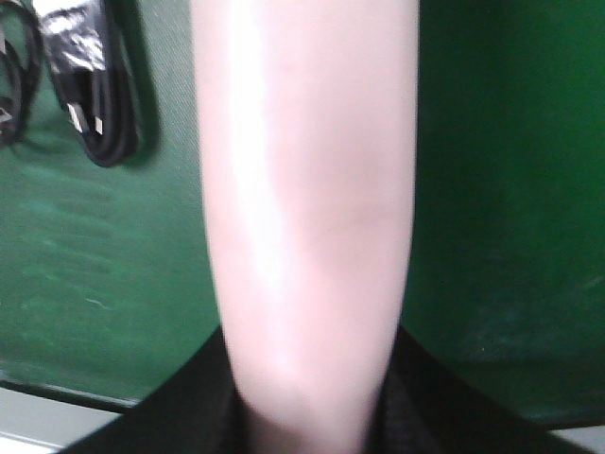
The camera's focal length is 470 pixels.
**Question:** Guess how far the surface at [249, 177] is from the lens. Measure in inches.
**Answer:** 3.1

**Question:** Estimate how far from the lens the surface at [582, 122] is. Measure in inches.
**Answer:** 7.6

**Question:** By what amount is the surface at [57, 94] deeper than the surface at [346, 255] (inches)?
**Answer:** 5.0

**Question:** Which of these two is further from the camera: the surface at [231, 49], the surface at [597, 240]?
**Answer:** surface at [597, 240]

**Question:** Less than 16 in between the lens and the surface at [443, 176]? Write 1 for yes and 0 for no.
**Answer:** 1

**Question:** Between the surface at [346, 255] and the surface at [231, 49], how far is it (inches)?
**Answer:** 1.6

